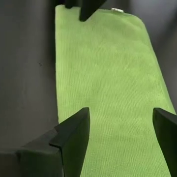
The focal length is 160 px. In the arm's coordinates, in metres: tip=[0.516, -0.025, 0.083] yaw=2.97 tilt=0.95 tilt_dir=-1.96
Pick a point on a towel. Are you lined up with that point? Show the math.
Towel: at (106, 74)
Spot straight below the gripper: (96, 145)
Error right in the picture ≈ 0.008 m
Error up in the picture ≈ 0.093 m
Picture right, in the arm's axes = (cos(yaw), sin(yaw)) = (cos(2.97), sin(2.97)) = (-0.985, 0.171)
Picture up, in the arm's axes = (-sin(yaw), cos(yaw)) = (-0.171, -0.985)
Move = error right × picture right + error up × picture up = 0.008 × (-0.985, 0.171) + 0.093 × (-0.171, -0.985) = (-0.024, -0.090) m
Goal = tip + move = (0.516, -0.025) + (-0.024, -0.090) = (0.492, -0.115) m
Length of the move = √((-0.024)² + (-0.090)²) = 0.093 m
Lined up (within 0.02 m)? 0.093 ≥ 0.02, so no
